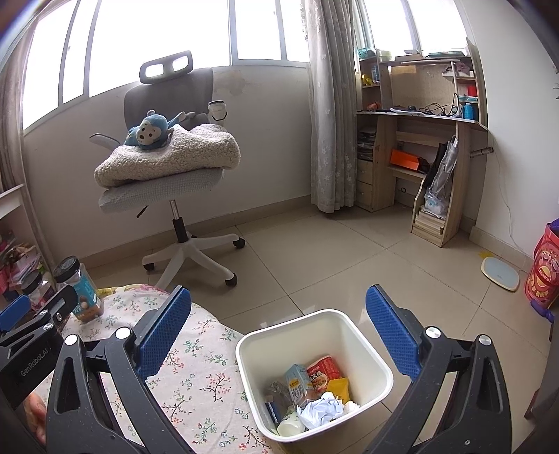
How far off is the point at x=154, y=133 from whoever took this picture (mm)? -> Close to 586 mm.
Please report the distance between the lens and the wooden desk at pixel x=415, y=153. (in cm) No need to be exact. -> Roughly 127 cm.
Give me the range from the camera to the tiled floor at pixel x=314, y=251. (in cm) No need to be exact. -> It's about 109 cm away.
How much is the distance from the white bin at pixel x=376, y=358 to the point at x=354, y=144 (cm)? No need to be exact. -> Somewhere around 133 cm.
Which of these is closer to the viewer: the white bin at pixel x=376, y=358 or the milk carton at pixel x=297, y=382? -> Closer: the white bin
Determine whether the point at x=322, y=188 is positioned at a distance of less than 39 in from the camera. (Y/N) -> N.
